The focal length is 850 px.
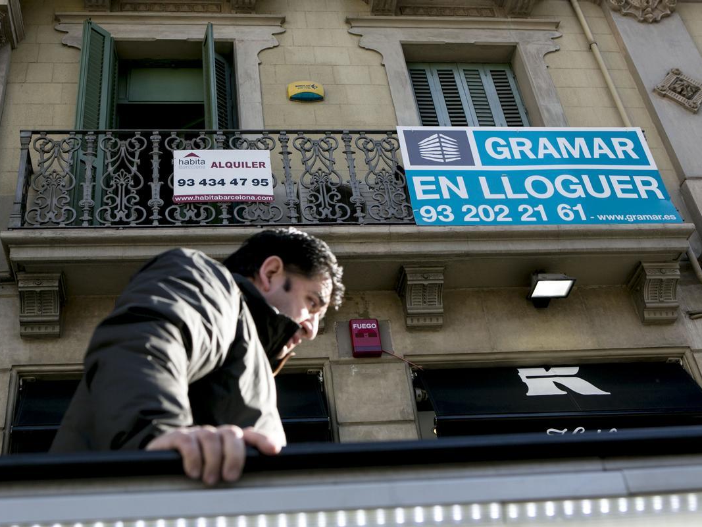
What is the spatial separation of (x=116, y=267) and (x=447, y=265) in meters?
2.88

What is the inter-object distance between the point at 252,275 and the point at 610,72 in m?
8.63

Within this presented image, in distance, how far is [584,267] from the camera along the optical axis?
7.88 metres

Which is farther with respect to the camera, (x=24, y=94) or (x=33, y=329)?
(x=24, y=94)

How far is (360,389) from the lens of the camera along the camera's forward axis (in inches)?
280

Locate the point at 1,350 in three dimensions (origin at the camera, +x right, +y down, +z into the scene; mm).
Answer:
(-2902, 719, 7020)

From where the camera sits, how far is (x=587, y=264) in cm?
785

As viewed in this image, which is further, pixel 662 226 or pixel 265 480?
pixel 662 226

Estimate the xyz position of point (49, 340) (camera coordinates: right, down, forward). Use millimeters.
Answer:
(-2550, 649, 7160)

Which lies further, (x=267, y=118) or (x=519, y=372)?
(x=267, y=118)

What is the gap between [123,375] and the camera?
1.76 m

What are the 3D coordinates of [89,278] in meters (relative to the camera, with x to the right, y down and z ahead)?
(-2.25, 0.13, 7.28)

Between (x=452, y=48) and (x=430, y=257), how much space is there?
12.8 ft

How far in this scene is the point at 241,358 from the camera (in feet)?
7.34

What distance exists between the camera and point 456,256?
7528mm

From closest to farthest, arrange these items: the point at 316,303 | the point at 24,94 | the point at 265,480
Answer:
1. the point at 265,480
2. the point at 316,303
3. the point at 24,94

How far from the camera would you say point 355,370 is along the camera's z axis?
285 inches

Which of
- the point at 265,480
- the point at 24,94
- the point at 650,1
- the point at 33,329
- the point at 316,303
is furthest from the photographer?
the point at 650,1

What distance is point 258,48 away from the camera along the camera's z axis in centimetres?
984

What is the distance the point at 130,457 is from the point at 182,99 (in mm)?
8762

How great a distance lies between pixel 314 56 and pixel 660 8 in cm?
452

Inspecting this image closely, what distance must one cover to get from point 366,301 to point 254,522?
20.7 ft

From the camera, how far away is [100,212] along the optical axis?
7775 millimetres
